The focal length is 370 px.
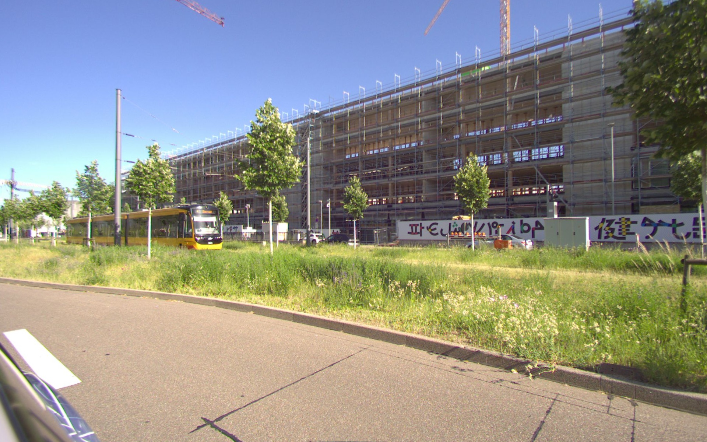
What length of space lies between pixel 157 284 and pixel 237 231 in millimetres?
56678

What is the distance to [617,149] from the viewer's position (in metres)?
34.6

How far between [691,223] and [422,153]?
28.0m

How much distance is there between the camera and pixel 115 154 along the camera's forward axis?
21569mm

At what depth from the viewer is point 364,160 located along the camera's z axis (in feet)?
178

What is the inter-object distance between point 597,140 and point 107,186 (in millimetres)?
42095

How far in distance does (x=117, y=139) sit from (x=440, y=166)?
40.2m

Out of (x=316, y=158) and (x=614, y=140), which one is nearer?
(x=614, y=140)

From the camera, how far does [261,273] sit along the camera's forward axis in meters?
8.55

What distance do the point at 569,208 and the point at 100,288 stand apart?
4019cm

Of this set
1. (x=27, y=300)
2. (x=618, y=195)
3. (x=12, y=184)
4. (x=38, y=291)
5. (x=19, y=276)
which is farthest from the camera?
(x=12, y=184)

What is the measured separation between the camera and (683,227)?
85.1ft

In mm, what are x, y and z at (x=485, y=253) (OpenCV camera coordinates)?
(7413, 1786, 19817)

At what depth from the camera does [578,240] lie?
68.0ft

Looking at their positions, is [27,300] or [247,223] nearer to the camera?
[27,300]

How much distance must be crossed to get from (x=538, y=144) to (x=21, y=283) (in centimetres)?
4784

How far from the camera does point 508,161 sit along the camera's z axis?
49453 millimetres

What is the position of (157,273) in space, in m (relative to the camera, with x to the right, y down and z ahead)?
(-5.18, 1.43, 9.99)

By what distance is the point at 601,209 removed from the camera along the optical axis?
116 feet

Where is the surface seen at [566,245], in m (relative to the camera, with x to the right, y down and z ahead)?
(12.55, 1.45, 21.12)

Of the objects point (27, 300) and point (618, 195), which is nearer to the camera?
point (27, 300)

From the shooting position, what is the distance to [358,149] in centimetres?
6246

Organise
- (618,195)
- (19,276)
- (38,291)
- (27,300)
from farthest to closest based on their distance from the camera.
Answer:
(618,195) > (19,276) > (38,291) > (27,300)
